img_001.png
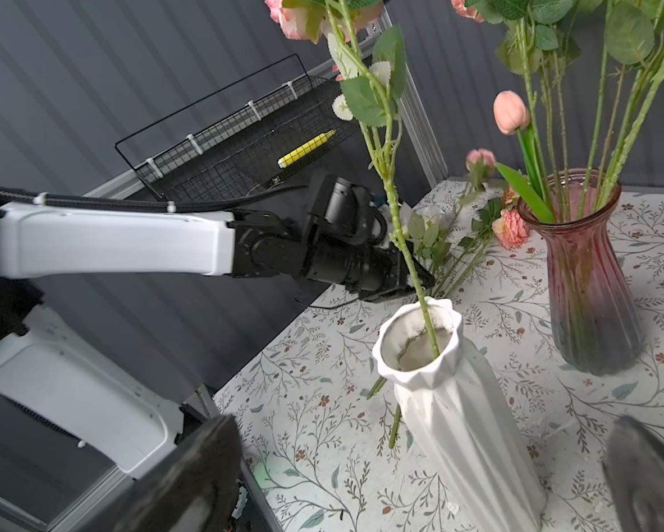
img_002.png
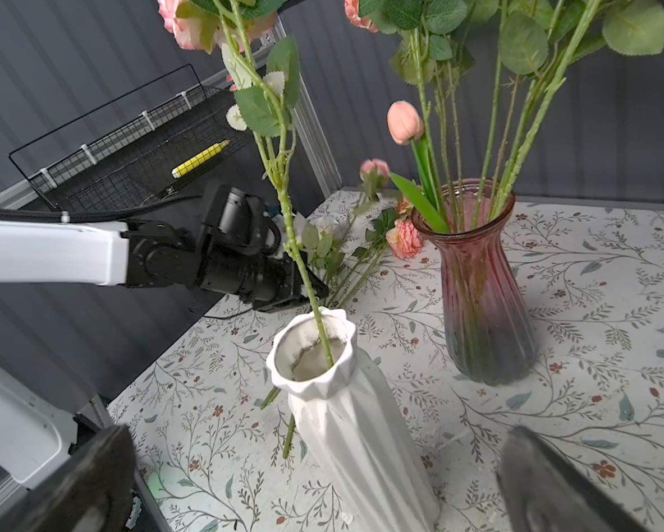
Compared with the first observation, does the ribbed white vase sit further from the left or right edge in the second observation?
Right.
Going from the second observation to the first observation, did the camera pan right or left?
Left.
